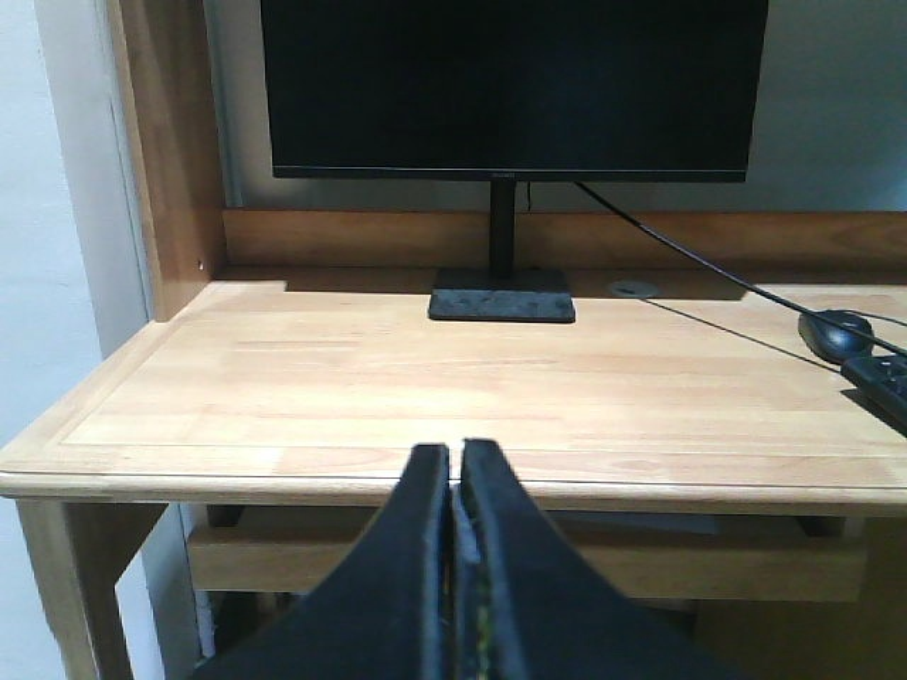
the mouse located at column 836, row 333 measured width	6.5 cm
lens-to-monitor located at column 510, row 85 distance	77.6 cm
